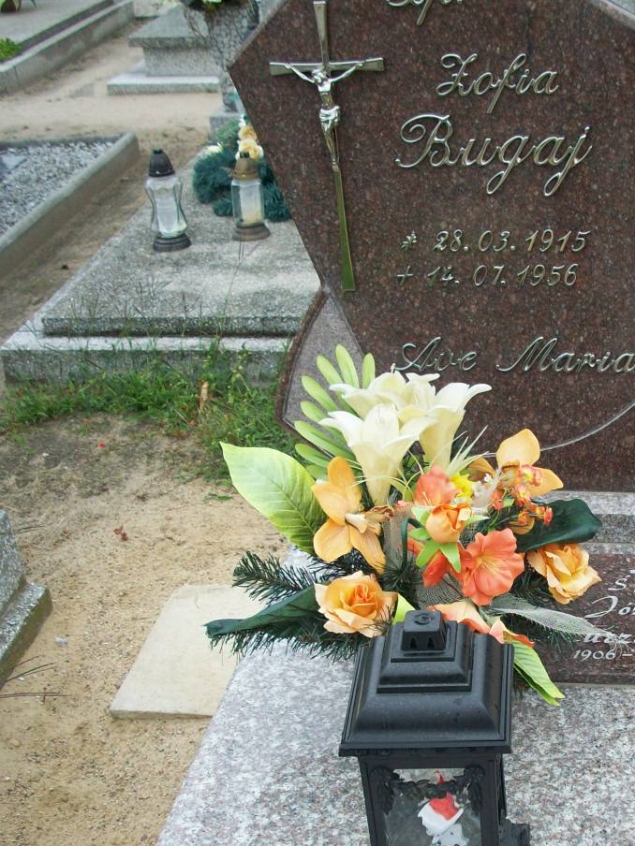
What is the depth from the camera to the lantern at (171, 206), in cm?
356.4
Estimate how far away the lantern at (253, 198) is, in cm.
359.8
